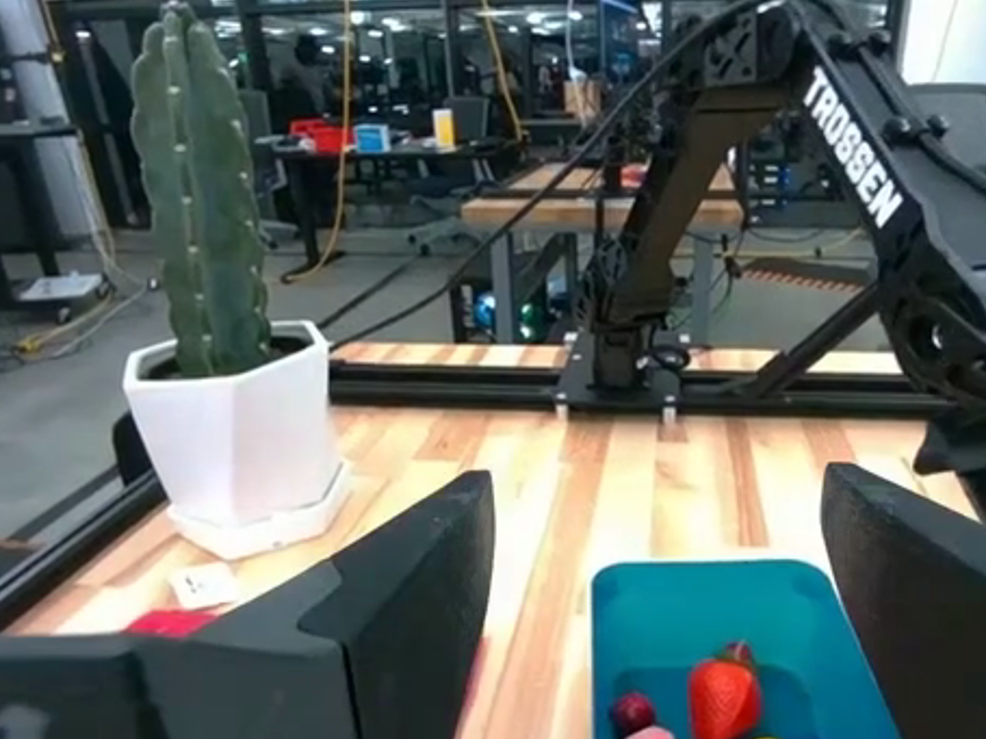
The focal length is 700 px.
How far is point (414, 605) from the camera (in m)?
0.073
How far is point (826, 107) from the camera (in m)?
0.362
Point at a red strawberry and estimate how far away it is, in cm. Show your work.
Position in the image: (724, 690)
Edge pixels: (690, 705), (759, 705)
Size in the image = 759 - 690 = 69 px
True size: about 3.5 cm
Distance from the camera = focal length * true size / size in the image = 700 * 3.5 / 69 = 35.5 cm
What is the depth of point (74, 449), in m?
2.382
